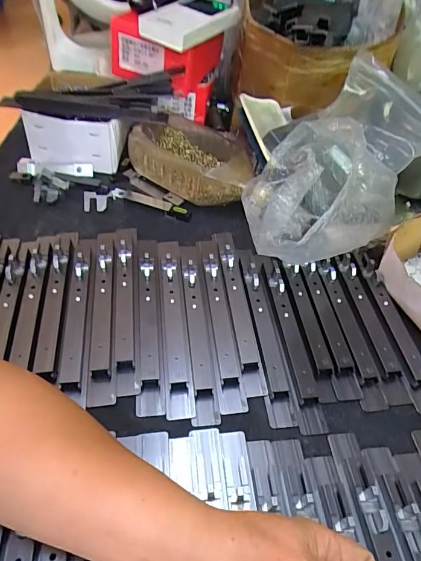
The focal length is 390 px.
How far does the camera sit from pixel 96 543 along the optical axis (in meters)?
0.227

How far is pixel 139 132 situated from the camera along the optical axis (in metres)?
0.517

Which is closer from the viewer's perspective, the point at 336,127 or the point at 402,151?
the point at 336,127

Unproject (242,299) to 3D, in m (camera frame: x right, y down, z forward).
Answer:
(0.034, 0.020, 0.425)

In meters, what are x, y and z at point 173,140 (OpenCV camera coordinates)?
(-0.055, -0.208, 0.584)

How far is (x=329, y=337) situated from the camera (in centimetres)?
39.9

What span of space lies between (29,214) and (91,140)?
0.129 metres

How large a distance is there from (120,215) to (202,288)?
6.52 inches

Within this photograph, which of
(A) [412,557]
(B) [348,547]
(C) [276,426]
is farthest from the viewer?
(C) [276,426]

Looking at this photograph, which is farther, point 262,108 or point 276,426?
point 262,108

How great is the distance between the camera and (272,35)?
49.8 centimetres

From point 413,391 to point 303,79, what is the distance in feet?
1.386

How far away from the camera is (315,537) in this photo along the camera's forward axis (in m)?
0.232

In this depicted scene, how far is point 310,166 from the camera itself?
1.461 feet

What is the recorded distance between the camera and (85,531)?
22.7 cm

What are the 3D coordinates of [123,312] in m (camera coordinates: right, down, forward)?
(-0.088, 0.032, 0.396)

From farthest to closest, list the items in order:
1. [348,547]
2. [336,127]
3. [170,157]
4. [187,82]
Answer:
[187,82]
[170,157]
[336,127]
[348,547]

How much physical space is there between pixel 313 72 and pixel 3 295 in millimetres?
475

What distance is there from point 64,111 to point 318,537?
53.4 centimetres

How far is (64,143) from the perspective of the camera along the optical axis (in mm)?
538

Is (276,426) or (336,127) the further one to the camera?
(336,127)

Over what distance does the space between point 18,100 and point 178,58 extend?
0.217 meters

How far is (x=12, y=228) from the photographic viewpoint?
18.85 inches
